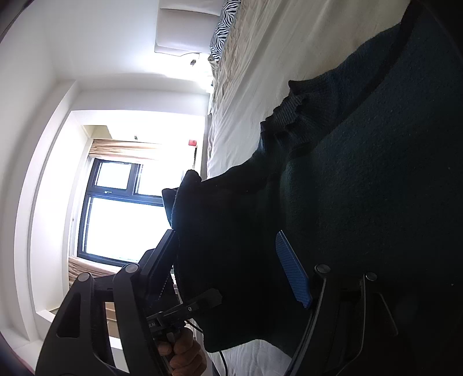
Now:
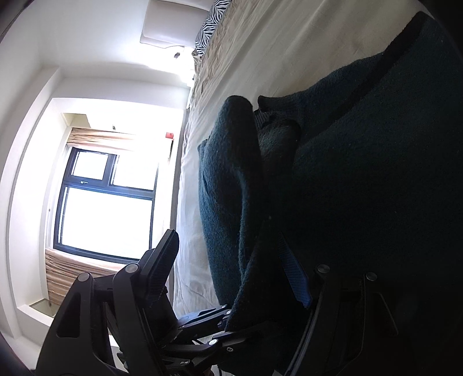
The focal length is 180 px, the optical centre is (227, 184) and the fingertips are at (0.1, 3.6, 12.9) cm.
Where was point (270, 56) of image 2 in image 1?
[293, 44]
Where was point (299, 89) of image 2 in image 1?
[330, 68]
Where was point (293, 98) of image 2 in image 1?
[325, 77]
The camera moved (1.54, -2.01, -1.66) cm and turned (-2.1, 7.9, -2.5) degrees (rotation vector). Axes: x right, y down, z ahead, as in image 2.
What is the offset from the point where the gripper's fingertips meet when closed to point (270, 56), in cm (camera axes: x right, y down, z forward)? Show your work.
Same point in image 1: (293, 44)
Lens distortion: too large to triangulate
Depth by eye ≈ 22.7 cm
Right of the camera ≈ 6.8 cm
Down from the camera ≈ -20.4 cm
Offset = (right, down, depth) − fingertips = (6.8, -20.4, 22.7) − (0.1, 3.6, 12.9) = (6.7, -24.0, 9.8) cm
Would closing now pinch that exact spot? no
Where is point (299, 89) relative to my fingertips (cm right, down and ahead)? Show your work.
Same point in image 1: (330, 68)
Lens distortion: too large to triangulate
Depth by eye ≈ 16.5 cm
Right of the camera ≈ 7.9 cm
Down from the camera ≈ -10.4 cm
Offset = (right, down, depth) − fingertips = (7.9, -10.4, 16.5) − (0.1, 3.6, 12.9) = (7.8, -14.0, 3.6) cm
Would closing now pinch that exact spot? no
